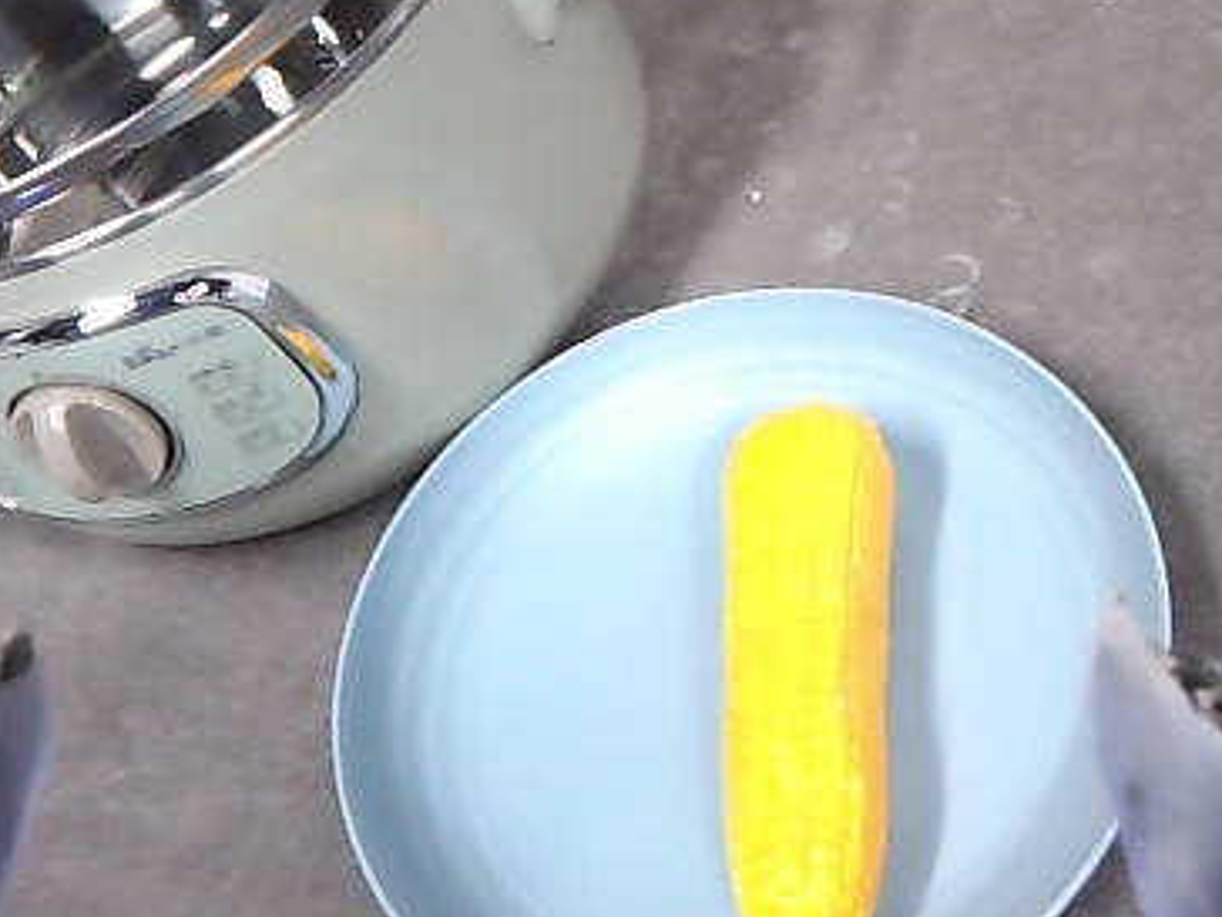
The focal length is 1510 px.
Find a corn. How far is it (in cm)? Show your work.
Position in the image: (810, 485)
Edges: (726, 695), (884, 695)
Apparent size = 884 − 726 = 158 px
Physical size ≈ 3.5 cm
Distance from the camera = focal length × physical size / apparent size = 1510 × 3.5 / 158 = 33.4 cm
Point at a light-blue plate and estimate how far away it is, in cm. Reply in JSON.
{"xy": [528, 670], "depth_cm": 39.1}
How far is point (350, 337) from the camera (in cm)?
38.4
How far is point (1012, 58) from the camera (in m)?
0.472
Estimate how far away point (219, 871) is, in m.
0.391
